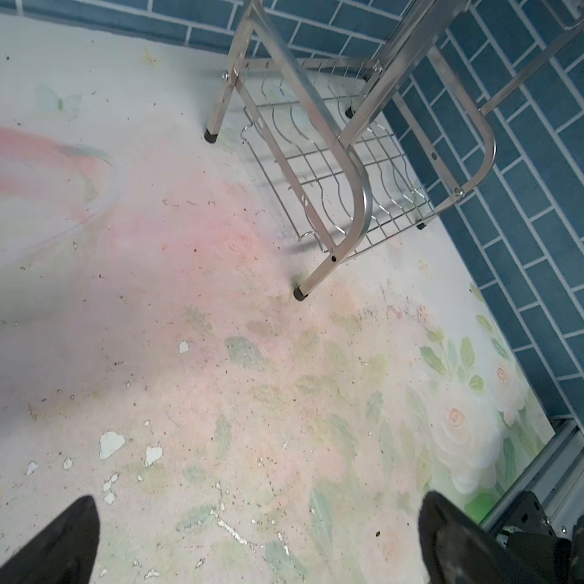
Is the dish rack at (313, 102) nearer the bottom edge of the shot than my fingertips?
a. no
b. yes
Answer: a
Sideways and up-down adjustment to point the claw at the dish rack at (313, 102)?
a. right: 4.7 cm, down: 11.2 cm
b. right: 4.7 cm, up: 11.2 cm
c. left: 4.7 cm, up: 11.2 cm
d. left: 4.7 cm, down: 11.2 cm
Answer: b
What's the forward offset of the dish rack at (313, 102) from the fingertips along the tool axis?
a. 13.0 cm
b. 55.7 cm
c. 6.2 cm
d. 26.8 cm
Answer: d
